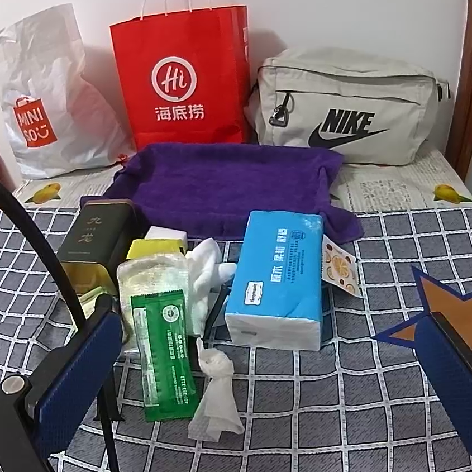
Work out how far the tissue pack is from the camera's viewpoint.
a. 0.32 m
b. 0.22 m
c. 0.16 m
d. 0.11 m
a. 0.32 m
Find the true width of the tissue pack.
a. 0.26 m
b. 0.44 m
c. 0.09 m
d. 0.15 m
c. 0.09 m
